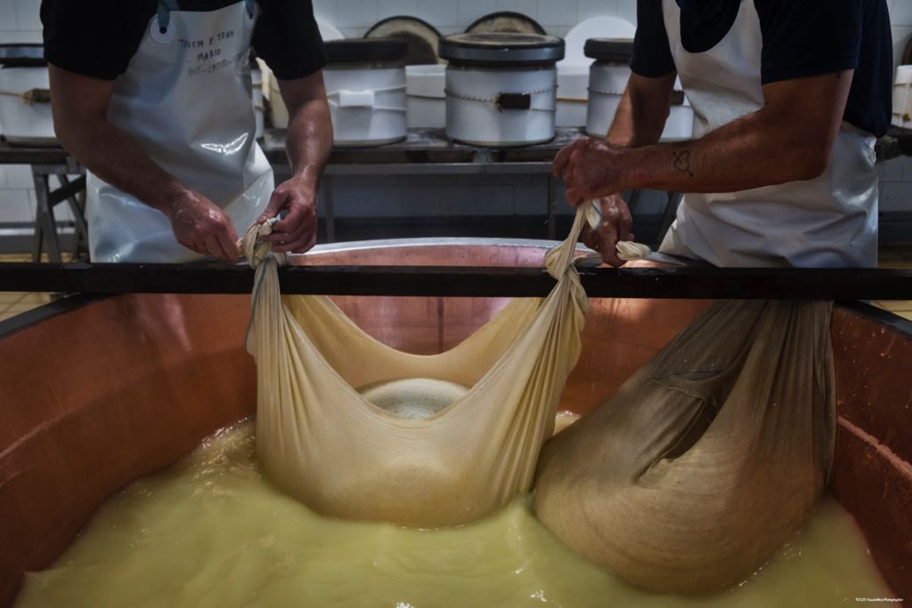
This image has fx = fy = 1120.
Q: Estimate the real-world distance between the table leg at x=44, y=222 and the metal lid at x=501, y=49. Answer in m.
A: Straight line: 1.5m.
Q: What is the longest measurement of the metal lid at x=501, y=49, in m?
A: Probably 0.3m.
